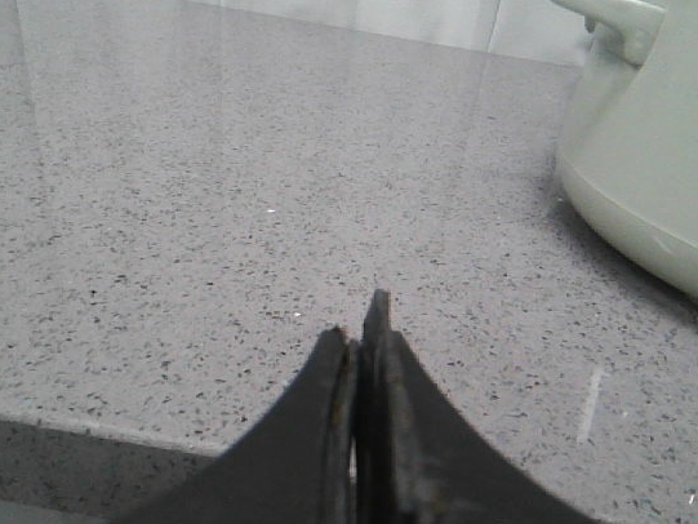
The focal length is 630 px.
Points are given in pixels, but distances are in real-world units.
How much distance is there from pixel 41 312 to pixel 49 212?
0.256 feet

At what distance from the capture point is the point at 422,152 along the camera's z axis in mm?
423

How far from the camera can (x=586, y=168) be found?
1.008 feet

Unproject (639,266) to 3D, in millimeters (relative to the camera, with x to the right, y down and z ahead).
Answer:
(147, 2, 319)

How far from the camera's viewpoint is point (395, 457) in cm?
8.0

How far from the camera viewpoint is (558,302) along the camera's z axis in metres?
0.281

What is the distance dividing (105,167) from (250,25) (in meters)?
0.413

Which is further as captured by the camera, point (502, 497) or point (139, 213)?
point (139, 213)

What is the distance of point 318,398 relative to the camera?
94mm

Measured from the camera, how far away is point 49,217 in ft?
0.952

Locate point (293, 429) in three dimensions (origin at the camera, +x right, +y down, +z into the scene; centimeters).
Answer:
(-0.7, 2.2, 8.4)

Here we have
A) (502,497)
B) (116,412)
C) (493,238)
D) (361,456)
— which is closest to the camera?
(502,497)

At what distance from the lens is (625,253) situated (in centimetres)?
29.9

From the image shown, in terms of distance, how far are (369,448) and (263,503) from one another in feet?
0.155

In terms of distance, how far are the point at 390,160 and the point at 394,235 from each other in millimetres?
103

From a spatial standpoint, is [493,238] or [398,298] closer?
[398,298]

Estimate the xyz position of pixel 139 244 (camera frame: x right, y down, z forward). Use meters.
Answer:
(-0.091, -0.008, 0.279)

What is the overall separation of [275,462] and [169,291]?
19.0 cm

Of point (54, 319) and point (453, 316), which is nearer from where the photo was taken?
point (54, 319)

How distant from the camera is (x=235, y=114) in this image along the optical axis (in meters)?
0.441

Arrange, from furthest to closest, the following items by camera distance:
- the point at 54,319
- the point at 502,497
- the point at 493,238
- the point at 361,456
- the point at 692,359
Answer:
the point at 493,238 → the point at 692,359 → the point at 54,319 → the point at 361,456 → the point at 502,497

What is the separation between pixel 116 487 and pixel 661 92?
253mm

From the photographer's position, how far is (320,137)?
0.423 metres
